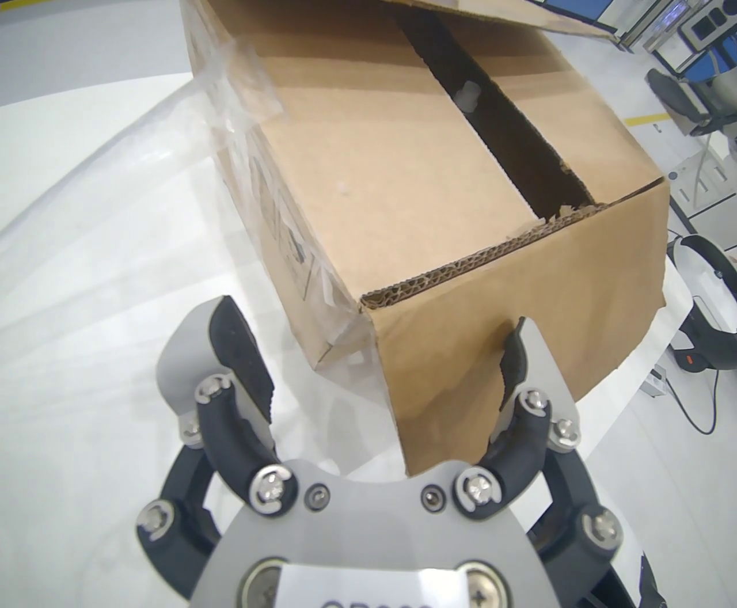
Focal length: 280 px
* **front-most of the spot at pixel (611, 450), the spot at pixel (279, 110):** the spot at pixel (279, 110)
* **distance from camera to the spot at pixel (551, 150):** 18.1 cm
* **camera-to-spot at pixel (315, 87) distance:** 11.8 cm
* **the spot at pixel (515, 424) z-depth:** 7.8 cm
